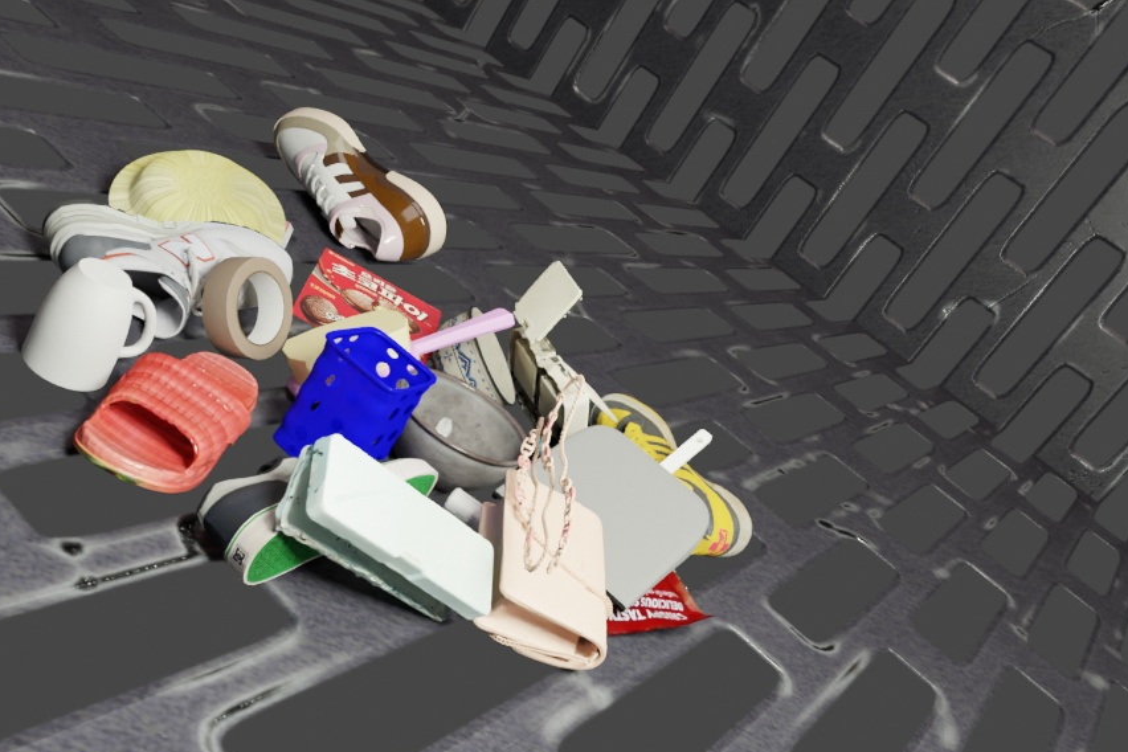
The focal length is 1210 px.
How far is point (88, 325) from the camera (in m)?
0.947
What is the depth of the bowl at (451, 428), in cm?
115.6
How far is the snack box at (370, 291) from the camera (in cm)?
135.3
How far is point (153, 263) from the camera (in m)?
1.080
